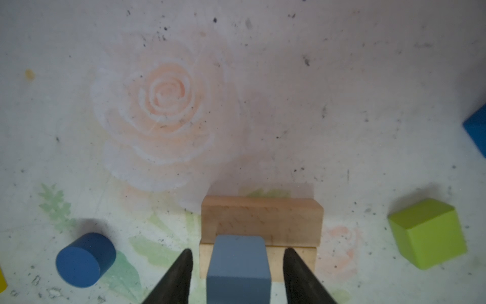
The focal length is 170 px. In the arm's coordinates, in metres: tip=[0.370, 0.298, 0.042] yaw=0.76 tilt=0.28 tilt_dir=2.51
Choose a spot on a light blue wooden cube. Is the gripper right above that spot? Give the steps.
Light blue wooden cube: at (238, 265)
Going straight down, the gripper lands at: (236, 259)
Gap right in the image ≈ 0.001 m
Gap up in the image ≈ 0.006 m (measured parallel to the ground, though from here the point appears below the landing spot)
Image right, in the arm's axes = (cos(yaw), sin(yaw)) = (cos(0.76), sin(0.76)) = (0.725, 0.689)
Image up, in the arm's axes = (-sin(yaw), cos(yaw)) = (-0.689, 0.725)
Move = gap right × image right + gap up × image up = 0.001 × (0.725, 0.689) + 0.006 × (-0.689, 0.725) = (-0.003, 0.005) m
Target = tip + move = (0.370, 0.298) + (-0.003, 0.005) = (0.367, 0.303) m
Distance to move = √((-0.003)² + 0.005²) = 0.006 m
Lined up (within 0.02 m)? 0.006 < 0.02, so yes
